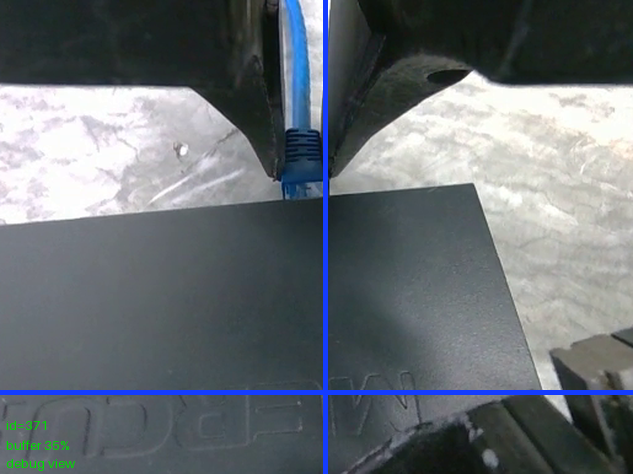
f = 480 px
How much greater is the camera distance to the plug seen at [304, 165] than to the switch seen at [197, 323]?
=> 37 mm
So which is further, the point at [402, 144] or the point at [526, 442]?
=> The point at [402, 144]
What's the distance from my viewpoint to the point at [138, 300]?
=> 106 mm
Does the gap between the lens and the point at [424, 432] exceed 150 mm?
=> No
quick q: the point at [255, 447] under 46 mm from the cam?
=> No
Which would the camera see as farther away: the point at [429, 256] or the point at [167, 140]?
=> The point at [167, 140]
